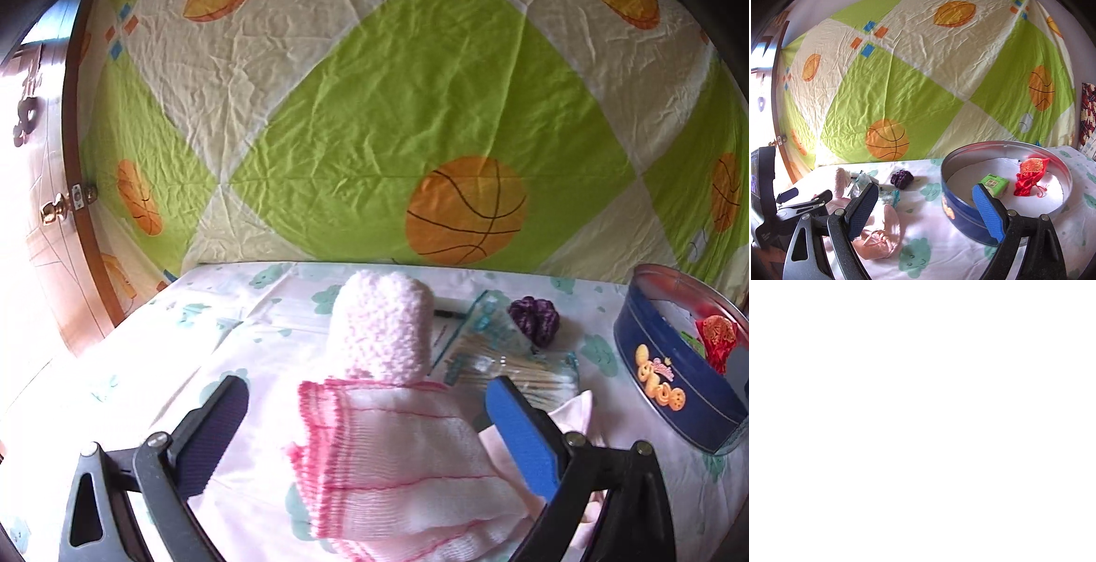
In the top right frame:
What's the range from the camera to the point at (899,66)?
30.7 centimetres.
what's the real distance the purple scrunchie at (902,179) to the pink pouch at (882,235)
14.6 centimetres.
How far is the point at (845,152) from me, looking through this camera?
43.8 centimetres.
